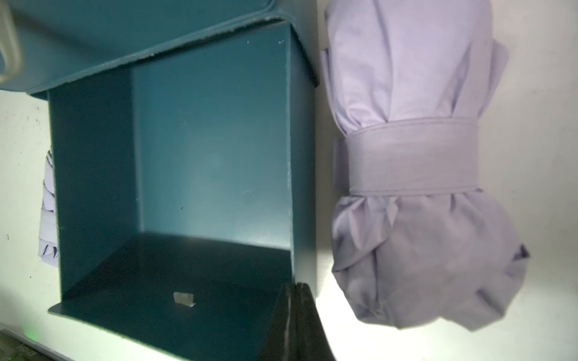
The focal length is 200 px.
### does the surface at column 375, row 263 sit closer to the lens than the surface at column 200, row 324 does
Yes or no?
yes

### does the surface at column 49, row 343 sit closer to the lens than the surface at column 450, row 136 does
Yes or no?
no

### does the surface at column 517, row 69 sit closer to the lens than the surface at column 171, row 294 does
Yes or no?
yes

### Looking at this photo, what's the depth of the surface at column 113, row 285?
0.171 m or so.

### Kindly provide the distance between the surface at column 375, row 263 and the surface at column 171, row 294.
That's roughly 0.154 m.

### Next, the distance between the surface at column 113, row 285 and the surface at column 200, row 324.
About 0.102 m, straight-line.

